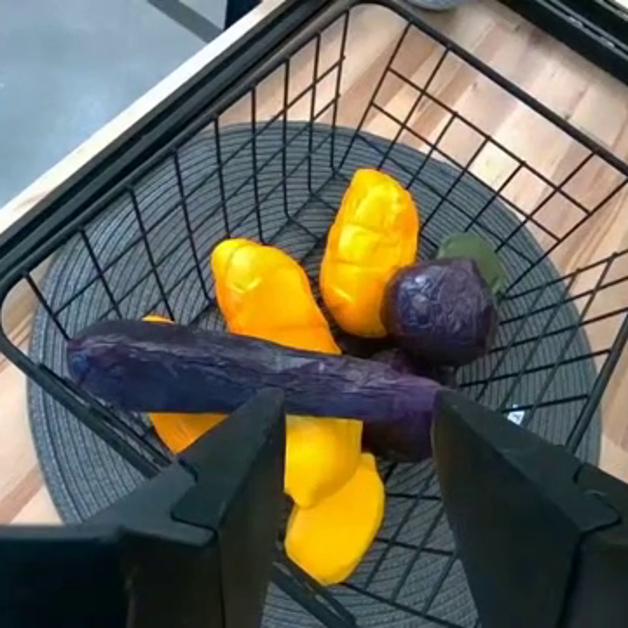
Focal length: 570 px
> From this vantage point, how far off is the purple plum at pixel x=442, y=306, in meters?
0.289 meters
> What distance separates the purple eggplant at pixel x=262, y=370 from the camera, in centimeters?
24.5 centimeters
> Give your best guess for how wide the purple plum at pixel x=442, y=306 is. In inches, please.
2.2 inches
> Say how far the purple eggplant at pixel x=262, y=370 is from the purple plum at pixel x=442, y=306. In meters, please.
0.102 meters
